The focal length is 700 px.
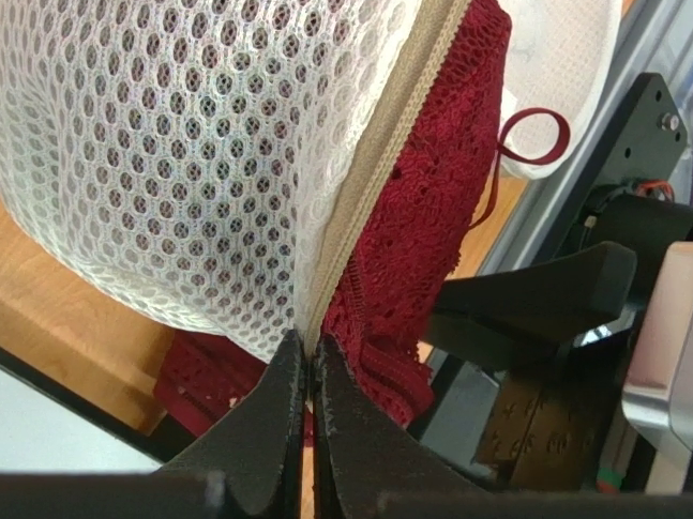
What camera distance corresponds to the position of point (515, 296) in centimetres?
21.7

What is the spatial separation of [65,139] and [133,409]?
0.499ft

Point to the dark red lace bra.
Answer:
(431,191)

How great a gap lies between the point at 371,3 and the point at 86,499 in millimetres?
88

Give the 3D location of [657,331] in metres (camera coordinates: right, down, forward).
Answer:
(0.068, 0.016, 0.156)

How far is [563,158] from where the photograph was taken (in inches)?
14.32

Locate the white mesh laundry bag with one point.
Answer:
(165,94)

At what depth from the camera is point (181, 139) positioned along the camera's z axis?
11.2 cm

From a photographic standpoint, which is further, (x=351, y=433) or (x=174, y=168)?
(x=174, y=168)

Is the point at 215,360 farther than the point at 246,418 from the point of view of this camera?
Yes

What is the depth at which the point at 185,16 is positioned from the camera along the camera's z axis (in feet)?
0.349

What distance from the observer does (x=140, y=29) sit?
0.354 feet

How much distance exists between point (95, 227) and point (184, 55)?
3.6 cm

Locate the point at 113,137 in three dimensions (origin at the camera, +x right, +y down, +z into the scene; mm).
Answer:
(-39, -20, 114)

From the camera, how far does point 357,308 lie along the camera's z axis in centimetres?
16.0

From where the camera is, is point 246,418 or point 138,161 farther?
point 138,161

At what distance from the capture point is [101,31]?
11.0cm

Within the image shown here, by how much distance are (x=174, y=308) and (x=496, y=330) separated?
118mm

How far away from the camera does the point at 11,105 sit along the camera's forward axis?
122mm
